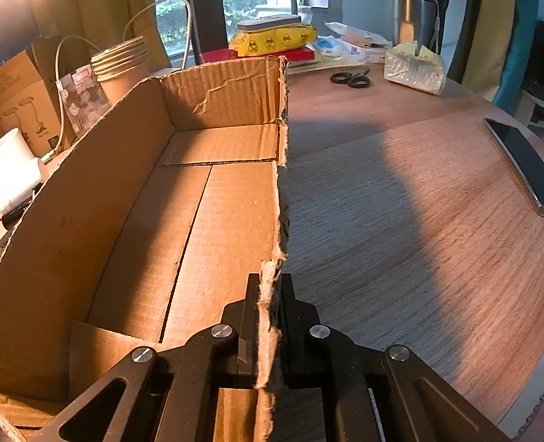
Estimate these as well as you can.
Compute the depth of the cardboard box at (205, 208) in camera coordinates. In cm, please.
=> around 17.3cm
